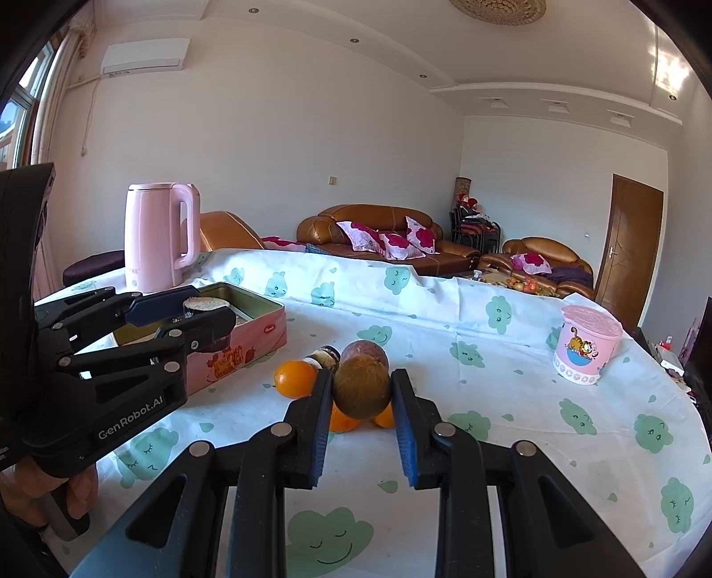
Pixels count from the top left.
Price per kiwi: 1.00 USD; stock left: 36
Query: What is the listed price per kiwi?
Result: 1.00 USD
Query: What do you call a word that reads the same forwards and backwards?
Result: A palindrome
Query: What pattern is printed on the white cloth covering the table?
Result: It has green clouds with smiling, sleepy faces and small green drops.
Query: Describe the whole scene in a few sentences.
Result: A gripper holds a round brown item over a table covered with a printed white cloth, where orange fruits, an open box, a pink kettle and a pink tub also sit. Another gripper-like device is held by a hand on the left. Behind the table is a living room with brown leather sofas, patterned cushions and a wooden door.
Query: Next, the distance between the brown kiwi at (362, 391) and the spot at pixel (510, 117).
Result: roughly 193.3 inches
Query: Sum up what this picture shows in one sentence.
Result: A black gripper holds a round brown item above a cloth-covered table in a living room.
